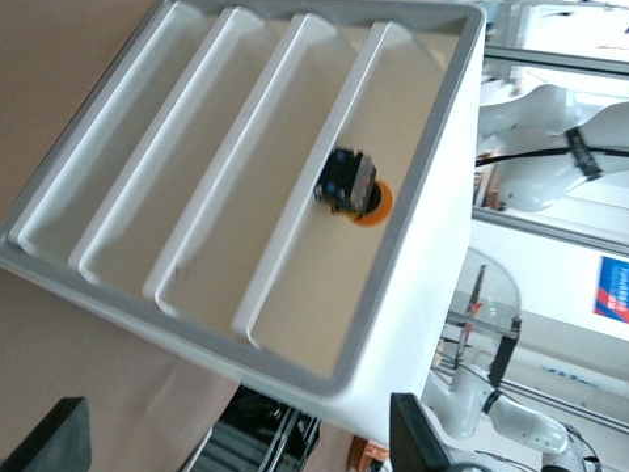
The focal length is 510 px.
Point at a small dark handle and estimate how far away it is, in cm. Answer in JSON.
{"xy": [353, 185], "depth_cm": 32.2}
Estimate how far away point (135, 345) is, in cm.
56.6
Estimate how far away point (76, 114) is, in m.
0.417
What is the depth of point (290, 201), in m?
0.315
